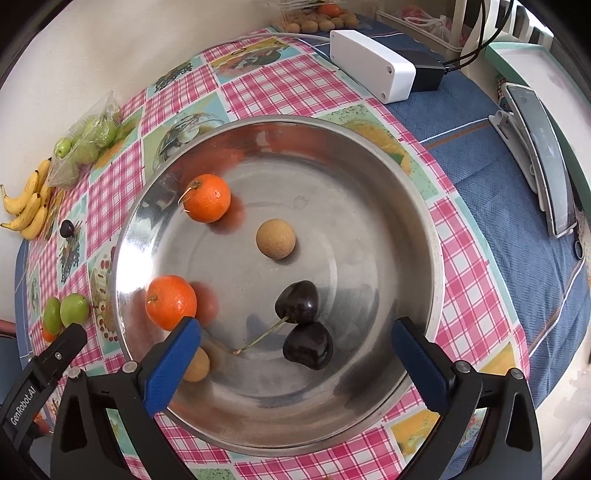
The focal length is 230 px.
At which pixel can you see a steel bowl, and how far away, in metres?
(424, 236), 0.113 metres

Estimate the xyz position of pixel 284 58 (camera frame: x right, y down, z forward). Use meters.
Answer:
(-0.013, -0.258, 0.217)

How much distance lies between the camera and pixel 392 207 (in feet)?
0.435

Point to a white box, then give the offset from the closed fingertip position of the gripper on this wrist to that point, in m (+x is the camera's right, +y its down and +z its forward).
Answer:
(373,70), offset (0.076, -0.216, 0.028)

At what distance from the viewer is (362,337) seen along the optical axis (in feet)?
0.440

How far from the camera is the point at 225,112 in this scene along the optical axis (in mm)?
206

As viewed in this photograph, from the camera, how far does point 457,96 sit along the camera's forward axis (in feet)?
0.556

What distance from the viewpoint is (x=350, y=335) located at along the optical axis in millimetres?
137

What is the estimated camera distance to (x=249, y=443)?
4.01 inches

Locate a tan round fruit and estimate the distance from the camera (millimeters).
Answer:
(276,238), 139 millimeters

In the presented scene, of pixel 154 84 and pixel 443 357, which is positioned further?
pixel 154 84

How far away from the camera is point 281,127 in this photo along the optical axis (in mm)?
151

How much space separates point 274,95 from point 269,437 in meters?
0.301

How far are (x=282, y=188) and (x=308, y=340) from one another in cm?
11.1

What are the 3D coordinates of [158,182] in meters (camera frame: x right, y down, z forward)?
(-0.114, -0.060, 0.159)

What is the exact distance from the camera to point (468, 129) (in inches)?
6.22

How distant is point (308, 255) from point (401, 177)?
0.263 ft

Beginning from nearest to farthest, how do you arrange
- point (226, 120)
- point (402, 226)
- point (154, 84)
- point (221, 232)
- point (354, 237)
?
point (402, 226), point (354, 237), point (221, 232), point (226, 120), point (154, 84)

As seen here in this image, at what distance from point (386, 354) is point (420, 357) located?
1.83 inches

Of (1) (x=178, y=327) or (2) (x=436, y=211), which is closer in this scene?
(1) (x=178, y=327)
